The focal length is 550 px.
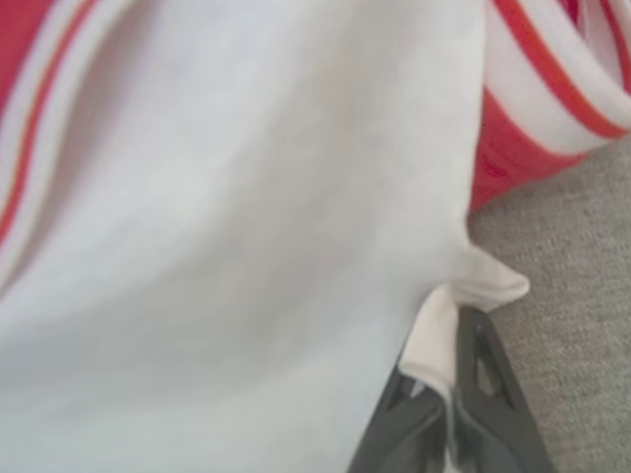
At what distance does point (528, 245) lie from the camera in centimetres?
10.9

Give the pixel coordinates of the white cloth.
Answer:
[201,293]

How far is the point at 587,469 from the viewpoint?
8.6cm

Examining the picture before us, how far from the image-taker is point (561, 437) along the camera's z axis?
89mm

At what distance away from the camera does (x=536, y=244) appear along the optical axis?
10.8 centimetres

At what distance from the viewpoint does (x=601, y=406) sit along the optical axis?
0.090 meters

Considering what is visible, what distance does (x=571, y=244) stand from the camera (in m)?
0.106
